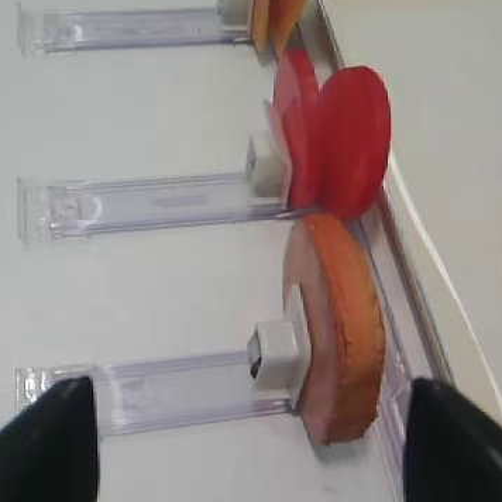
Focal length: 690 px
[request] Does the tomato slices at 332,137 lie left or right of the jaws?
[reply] right
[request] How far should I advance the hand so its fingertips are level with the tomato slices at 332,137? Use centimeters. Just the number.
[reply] 24.4
